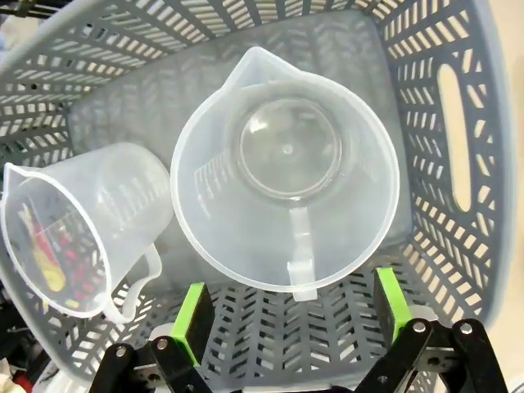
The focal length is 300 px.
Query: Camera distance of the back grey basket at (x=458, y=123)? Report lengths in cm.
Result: About 13.1 centimeters
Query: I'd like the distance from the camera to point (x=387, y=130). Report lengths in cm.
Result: About 21.3 centimeters
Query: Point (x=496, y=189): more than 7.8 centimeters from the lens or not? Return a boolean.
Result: True
